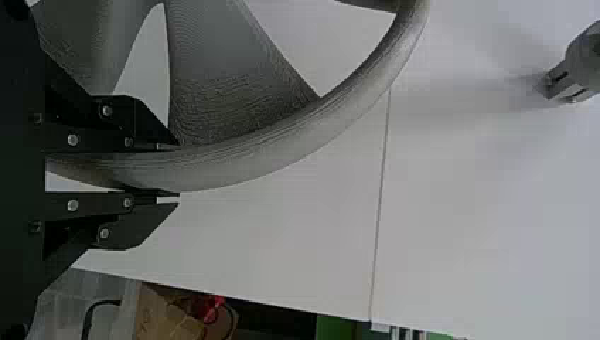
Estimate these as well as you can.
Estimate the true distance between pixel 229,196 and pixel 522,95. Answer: 37.4 cm
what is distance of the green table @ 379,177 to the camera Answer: No green table in view
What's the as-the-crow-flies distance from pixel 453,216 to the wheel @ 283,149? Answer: 29.2 cm
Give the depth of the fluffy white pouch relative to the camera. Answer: Not in frame
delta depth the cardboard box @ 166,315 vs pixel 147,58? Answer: 25.8 cm
